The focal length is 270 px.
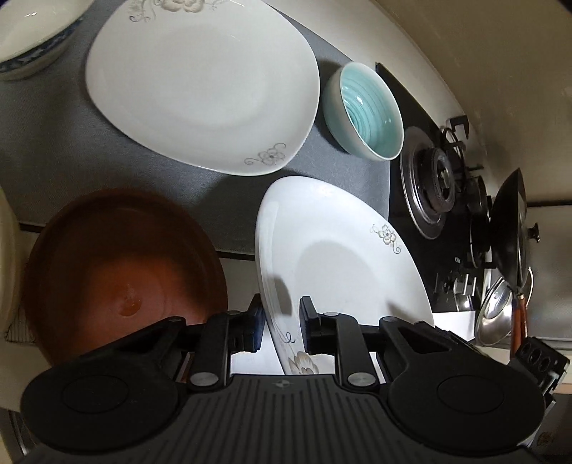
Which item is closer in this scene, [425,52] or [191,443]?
[191,443]

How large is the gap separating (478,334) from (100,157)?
42.33 inches

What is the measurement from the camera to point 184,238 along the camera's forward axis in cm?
18.4

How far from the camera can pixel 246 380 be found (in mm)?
63

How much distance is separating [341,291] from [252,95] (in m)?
0.185

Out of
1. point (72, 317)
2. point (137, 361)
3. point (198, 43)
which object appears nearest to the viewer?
point (137, 361)

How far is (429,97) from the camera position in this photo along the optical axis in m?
0.498

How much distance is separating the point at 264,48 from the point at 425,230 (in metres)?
0.378

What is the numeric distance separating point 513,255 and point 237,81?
0.716 metres

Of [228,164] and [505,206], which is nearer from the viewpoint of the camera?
[228,164]

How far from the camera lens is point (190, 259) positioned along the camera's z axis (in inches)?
7.36

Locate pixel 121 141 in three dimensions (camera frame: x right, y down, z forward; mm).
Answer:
(-117, -70, 160)

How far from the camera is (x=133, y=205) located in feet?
0.538

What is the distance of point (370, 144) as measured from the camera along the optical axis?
32.0cm

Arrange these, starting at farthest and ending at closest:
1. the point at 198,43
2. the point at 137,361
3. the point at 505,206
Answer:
the point at 505,206
the point at 198,43
the point at 137,361

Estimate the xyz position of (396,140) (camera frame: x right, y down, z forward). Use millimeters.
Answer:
(144, -125, 303)

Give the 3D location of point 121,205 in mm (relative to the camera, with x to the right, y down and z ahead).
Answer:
(-111, -23, 159)

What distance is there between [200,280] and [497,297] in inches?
39.81

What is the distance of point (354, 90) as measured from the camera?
0.282 metres

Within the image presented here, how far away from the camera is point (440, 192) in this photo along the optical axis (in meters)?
0.391

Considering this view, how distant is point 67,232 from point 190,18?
0.210 metres

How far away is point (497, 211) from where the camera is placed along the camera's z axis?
0.564 meters
